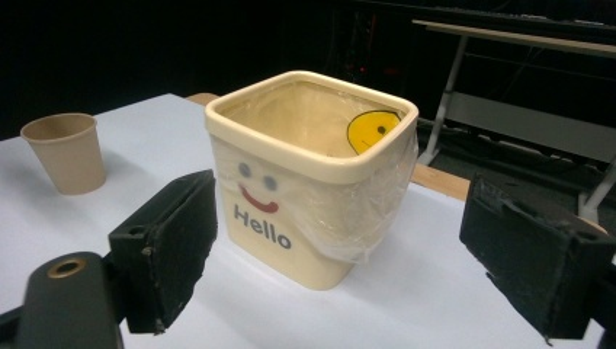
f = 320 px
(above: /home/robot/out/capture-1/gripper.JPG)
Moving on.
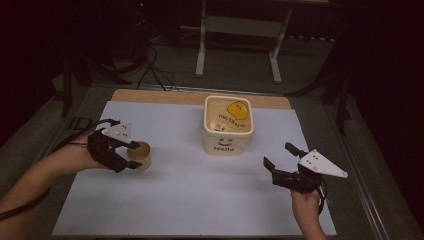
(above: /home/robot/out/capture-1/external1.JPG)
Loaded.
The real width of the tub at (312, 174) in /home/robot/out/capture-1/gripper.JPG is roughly 17 cm.
